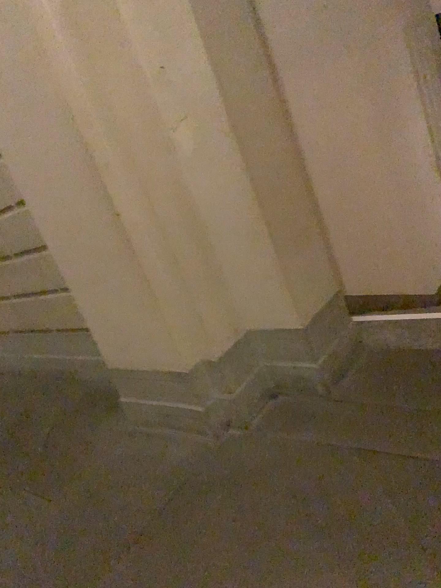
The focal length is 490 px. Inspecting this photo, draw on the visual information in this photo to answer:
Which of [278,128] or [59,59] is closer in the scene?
[59,59]

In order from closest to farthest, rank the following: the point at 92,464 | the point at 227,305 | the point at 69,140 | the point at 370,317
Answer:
the point at 69,140 < the point at 227,305 < the point at 92,464 < the point at 370,317

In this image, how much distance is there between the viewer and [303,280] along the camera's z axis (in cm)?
203

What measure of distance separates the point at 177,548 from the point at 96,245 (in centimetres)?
116

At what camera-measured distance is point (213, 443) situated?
2.06m

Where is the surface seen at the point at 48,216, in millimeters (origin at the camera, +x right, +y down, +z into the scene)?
(-742, -311, 2117)

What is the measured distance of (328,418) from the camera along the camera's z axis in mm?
1934

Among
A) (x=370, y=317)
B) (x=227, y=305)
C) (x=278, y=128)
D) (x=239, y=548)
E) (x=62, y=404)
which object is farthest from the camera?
(x=62, y=404)

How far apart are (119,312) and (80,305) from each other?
30cm

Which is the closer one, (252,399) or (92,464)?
(252,399)

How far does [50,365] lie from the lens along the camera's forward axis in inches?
140

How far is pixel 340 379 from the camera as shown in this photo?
2143mm

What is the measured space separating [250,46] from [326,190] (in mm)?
1197

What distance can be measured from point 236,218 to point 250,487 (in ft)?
3.31

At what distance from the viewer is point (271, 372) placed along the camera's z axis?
2.17 metres

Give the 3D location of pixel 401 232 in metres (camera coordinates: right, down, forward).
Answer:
(1.41, -0.43, 3.76)

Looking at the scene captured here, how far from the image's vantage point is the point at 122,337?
86.7 inches

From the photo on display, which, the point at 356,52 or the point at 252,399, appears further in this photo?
the point at 356,52

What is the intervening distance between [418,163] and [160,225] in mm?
3144

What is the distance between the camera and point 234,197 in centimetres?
190

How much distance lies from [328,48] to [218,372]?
2.23 metres

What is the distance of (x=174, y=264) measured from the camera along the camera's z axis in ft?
6.32

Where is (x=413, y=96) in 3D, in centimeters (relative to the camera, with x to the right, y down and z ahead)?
(169, -167, 425)
